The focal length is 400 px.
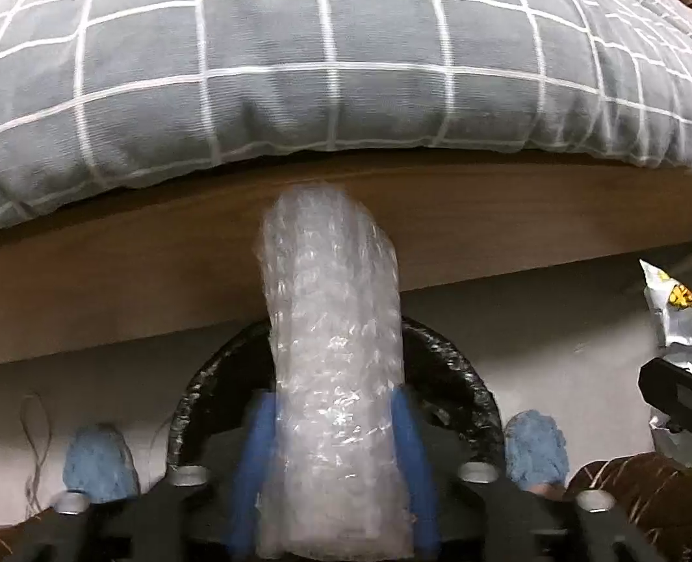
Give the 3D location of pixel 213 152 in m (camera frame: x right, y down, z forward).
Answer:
(-0.051, -0.050, 0.143)

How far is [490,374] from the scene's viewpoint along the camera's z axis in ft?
1.978

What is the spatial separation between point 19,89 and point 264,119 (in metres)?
0.104

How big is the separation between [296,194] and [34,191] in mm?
112

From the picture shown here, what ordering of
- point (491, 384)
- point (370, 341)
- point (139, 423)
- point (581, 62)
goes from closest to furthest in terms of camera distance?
point (370, 341)
point (581, 62)
point (139, 423)
point (491, 384)

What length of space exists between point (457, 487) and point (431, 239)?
22.8 centimetres

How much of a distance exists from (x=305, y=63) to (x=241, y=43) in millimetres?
25

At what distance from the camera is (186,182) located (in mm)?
182

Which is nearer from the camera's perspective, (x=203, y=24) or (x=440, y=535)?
(x=440, y=535)

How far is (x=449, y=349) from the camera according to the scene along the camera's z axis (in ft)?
1.105

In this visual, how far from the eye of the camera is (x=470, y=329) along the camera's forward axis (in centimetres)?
63.4

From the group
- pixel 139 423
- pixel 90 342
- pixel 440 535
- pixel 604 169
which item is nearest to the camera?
pixel 440 535

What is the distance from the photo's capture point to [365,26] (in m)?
0.133

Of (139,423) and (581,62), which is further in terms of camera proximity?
(139,423)

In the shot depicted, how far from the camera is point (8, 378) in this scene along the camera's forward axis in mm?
493

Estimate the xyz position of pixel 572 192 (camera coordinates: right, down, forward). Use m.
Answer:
(0.174, -0.070, 0.266)

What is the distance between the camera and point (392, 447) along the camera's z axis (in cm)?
9.6

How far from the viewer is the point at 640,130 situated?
0.610 ft

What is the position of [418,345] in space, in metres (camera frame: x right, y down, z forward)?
(0.064, 0.057, 0.344)

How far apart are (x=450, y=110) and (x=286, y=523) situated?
0.522ft

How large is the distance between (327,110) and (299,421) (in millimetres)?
110

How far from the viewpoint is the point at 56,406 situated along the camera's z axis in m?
0.492

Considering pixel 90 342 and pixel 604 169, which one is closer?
pixel 604 169
